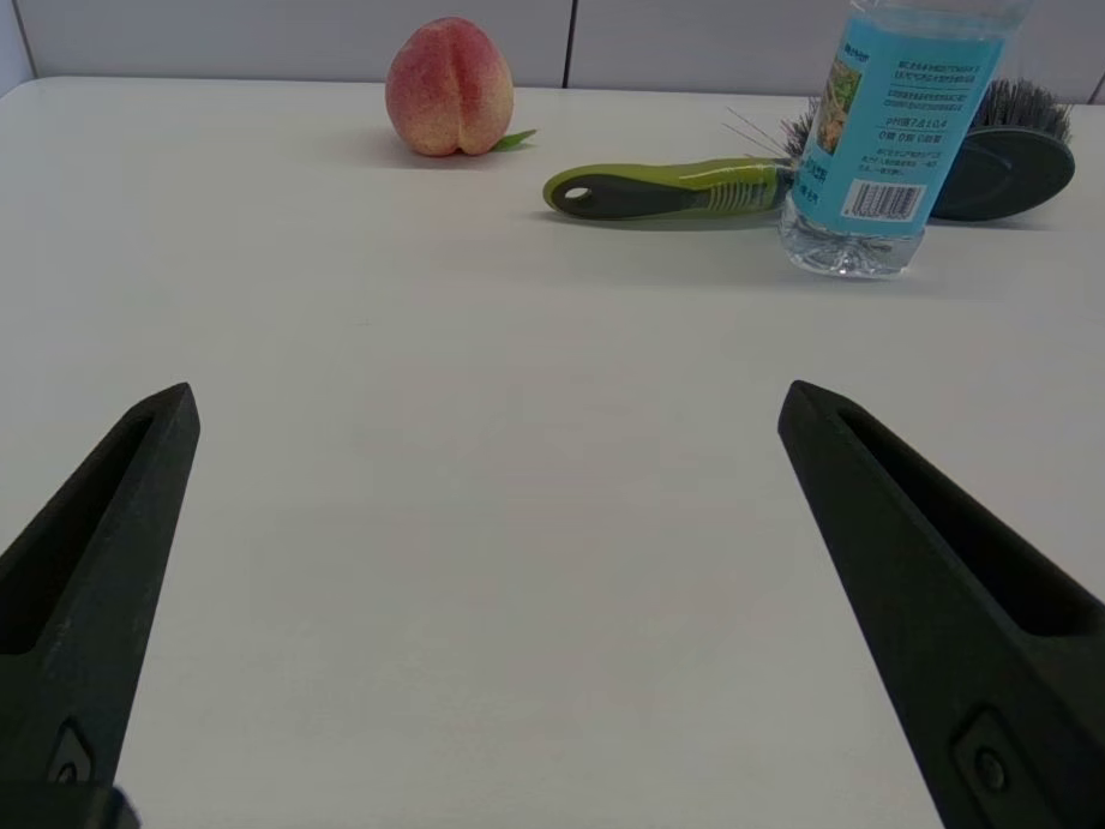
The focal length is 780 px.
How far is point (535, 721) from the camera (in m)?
0.194
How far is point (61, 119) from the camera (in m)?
0.513
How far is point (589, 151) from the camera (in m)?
0.491
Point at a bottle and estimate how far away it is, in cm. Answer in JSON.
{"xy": [923, 46], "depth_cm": 30.3}
